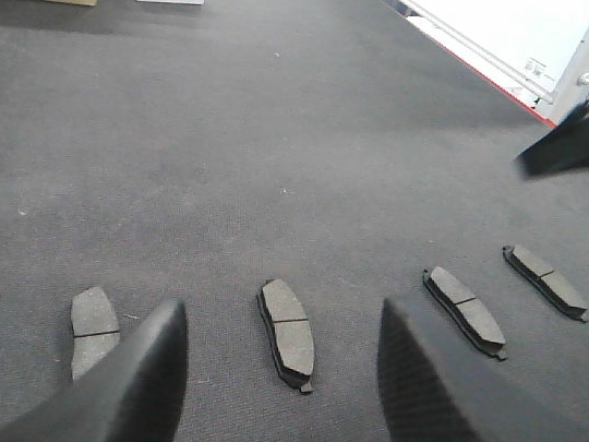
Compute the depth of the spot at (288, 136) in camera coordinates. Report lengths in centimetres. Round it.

74 centimetres

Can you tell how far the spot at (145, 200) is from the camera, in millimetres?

559 millimetres

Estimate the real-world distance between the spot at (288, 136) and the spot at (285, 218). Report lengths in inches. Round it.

7 inches

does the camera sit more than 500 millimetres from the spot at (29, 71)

Yep

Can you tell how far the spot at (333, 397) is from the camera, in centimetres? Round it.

43 centimetres

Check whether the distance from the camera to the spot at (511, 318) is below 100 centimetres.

Yep

